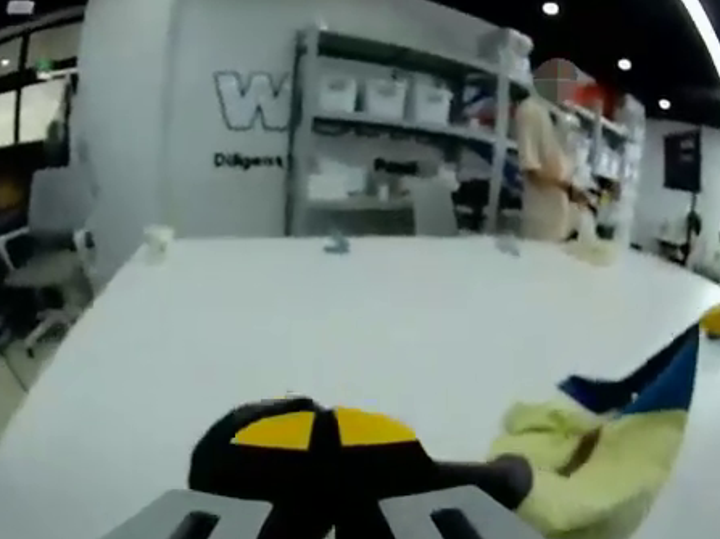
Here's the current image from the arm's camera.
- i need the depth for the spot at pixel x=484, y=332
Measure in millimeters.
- 434mm
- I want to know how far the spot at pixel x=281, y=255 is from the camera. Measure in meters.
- 0.675m
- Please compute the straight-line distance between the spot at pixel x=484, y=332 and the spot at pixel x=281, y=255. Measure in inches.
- 16.5in
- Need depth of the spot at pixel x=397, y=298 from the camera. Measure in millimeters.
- 518mm
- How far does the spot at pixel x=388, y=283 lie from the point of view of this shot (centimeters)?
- 56.0cm
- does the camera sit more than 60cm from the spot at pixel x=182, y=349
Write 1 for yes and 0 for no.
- 0
